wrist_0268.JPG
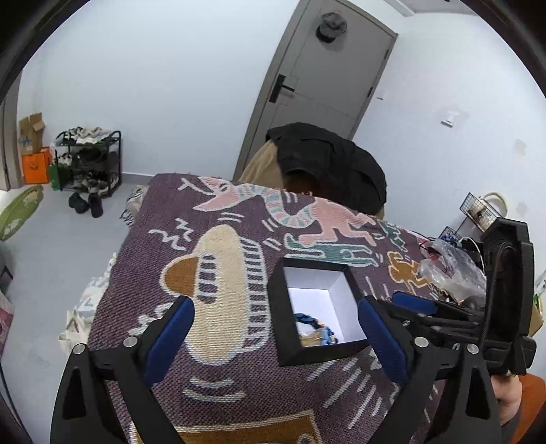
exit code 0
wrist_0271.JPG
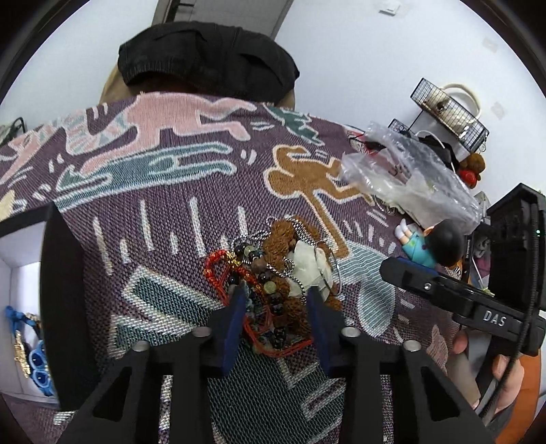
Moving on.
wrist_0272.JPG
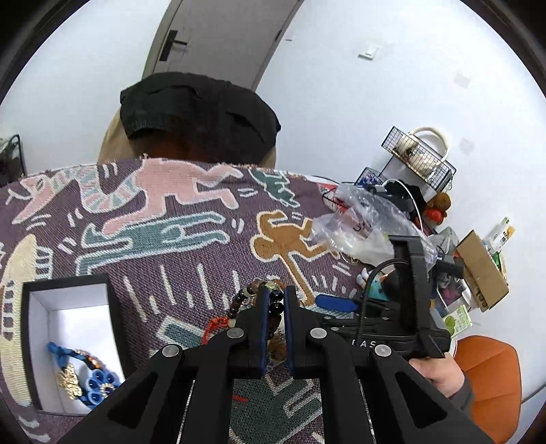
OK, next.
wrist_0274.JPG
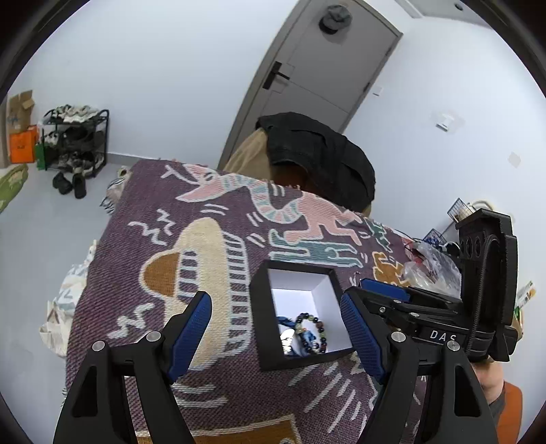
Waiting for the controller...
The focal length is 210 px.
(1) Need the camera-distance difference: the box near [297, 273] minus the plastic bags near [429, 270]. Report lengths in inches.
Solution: Around -8.3 inches
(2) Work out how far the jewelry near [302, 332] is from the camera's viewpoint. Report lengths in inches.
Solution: Around 9.1 inches
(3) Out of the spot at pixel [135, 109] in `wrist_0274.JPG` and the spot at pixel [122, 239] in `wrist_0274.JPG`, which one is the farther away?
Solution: The spot at pixel [135, 109] in `wrist_0274.JPG`
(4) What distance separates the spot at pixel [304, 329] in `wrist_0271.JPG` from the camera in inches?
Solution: Around 5.2 inches
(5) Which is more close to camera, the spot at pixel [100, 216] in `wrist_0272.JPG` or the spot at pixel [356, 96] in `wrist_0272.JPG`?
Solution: The spot at pixel [100, 216] in `wrist_0272.JPG`
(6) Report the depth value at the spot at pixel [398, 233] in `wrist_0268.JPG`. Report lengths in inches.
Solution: Around 23.0 inches
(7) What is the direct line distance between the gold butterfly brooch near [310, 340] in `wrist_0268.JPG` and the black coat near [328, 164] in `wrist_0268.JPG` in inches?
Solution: Around 23.1 inches
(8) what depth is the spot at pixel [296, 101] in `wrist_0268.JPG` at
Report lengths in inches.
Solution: Around 54.1 inches
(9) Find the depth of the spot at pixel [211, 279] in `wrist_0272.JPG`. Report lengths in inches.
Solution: Around 9.8 inches
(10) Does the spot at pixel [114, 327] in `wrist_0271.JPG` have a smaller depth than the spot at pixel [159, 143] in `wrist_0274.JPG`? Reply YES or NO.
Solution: YES
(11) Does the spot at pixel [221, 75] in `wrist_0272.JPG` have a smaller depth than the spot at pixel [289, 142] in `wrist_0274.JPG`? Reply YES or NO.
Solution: NO
